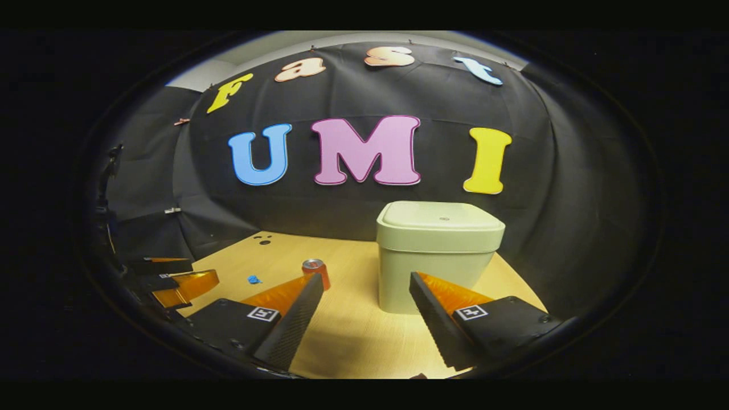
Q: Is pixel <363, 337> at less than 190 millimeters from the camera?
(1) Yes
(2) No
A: 2
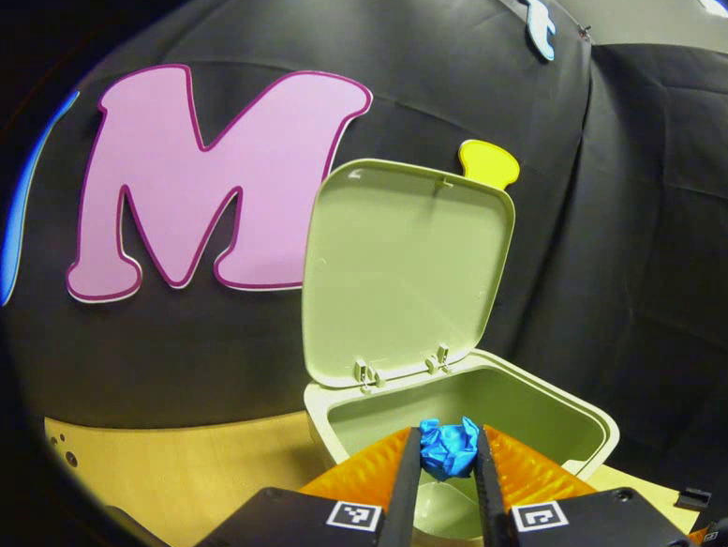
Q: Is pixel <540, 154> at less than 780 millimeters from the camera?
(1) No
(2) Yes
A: 2
